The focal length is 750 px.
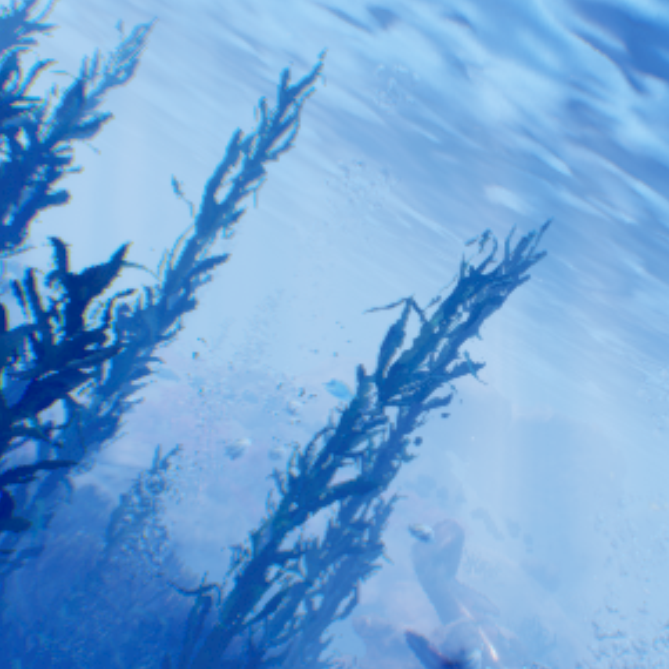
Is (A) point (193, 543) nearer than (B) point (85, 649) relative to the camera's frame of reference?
No

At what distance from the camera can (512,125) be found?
17469 mm

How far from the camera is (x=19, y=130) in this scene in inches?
290

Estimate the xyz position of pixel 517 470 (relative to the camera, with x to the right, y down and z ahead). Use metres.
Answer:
(10.03, 7.38, 39.27)

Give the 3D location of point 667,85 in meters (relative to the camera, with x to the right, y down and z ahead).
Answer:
(5.73, -4.28, 12.12)

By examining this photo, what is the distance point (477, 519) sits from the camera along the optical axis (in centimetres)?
4402

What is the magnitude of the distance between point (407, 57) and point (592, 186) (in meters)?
5.35

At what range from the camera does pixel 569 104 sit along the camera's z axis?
48.8 ft

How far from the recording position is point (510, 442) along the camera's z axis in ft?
129

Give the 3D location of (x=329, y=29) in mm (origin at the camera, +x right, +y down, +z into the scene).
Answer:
(82, -7421, 19048)

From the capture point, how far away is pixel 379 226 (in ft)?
124

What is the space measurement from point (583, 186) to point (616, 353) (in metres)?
16.8

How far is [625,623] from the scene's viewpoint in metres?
33.6

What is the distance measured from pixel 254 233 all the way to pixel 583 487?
46.2 m

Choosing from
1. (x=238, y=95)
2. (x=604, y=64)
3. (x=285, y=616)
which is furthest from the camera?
(x=238, y=95)

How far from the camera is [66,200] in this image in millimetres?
8382

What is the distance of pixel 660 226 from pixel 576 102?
15.3 feet

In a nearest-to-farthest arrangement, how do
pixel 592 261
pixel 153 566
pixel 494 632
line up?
pixel 153 566 < pixel 494 632 < pixel 592 261

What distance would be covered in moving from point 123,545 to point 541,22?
1167cm

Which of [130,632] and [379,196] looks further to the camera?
[379,196]

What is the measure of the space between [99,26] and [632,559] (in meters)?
37.3

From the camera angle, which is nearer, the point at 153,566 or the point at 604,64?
the point at 604,64

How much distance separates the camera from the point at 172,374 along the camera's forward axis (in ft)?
81.0
